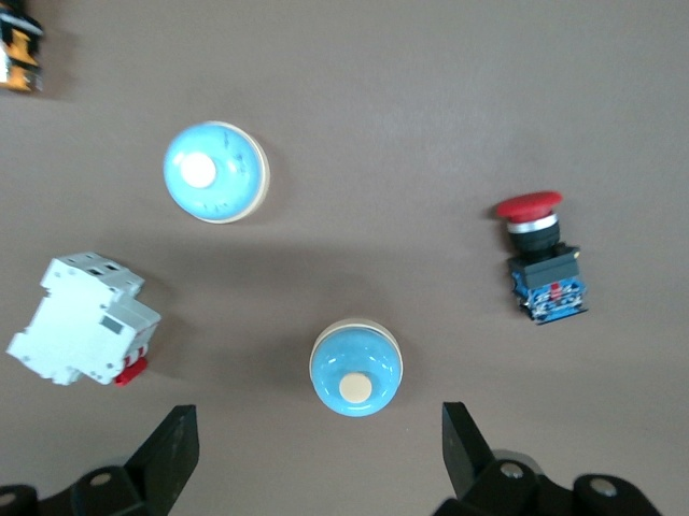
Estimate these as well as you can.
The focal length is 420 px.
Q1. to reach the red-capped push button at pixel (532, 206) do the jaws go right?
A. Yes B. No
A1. A. Yes

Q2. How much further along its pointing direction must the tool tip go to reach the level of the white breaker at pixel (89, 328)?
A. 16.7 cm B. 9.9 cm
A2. B. 9.9 cm

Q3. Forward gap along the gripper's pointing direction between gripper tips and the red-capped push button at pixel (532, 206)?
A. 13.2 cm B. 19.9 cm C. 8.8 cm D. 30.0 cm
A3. C. 8.8 cm

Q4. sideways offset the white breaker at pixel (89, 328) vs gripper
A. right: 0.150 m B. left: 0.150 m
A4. B. left: 0.150 m

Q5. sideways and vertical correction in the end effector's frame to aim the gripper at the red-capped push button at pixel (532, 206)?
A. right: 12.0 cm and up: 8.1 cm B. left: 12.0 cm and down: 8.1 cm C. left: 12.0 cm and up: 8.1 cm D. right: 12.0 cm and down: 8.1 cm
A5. A. right: 12.0 cm and up: 8.1 cm

